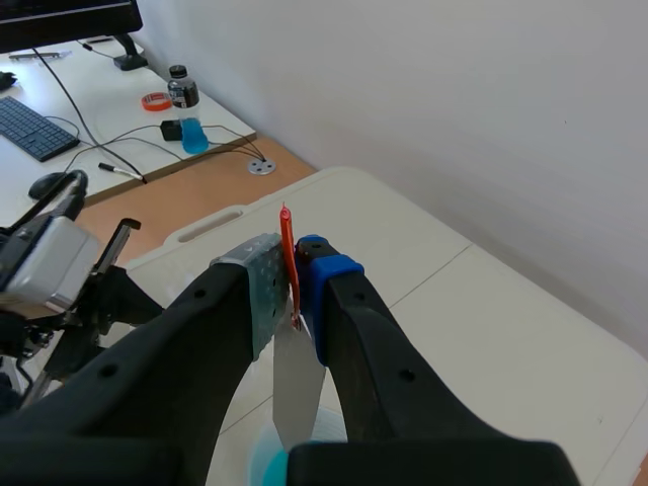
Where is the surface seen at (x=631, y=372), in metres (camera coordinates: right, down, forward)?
(0.341, 0.148, 0.441)

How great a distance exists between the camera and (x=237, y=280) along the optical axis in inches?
3.80

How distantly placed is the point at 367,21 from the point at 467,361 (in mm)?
596

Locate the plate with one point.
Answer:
(299, 396)

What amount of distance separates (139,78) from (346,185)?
1.120 m

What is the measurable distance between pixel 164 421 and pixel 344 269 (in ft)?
0.173

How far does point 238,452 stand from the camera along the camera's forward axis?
368 mm

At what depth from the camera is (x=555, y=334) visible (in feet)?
1.547

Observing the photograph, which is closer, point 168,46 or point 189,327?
point 189,327

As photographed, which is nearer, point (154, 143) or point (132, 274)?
point (132, 274)

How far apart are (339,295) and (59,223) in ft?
0.601

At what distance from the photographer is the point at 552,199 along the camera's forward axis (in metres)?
0.601

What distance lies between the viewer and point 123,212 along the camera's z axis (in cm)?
91.9

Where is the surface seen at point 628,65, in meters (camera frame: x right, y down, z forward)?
(0.348, -0.205, 0.456)

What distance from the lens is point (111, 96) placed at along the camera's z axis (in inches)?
50.52

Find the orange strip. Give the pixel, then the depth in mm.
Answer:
(289, 263), 123 mm

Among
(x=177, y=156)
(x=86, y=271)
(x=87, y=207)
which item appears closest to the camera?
(x=86, y=271)

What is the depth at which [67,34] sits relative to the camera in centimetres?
116.5

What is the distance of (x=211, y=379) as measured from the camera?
0.282 feet
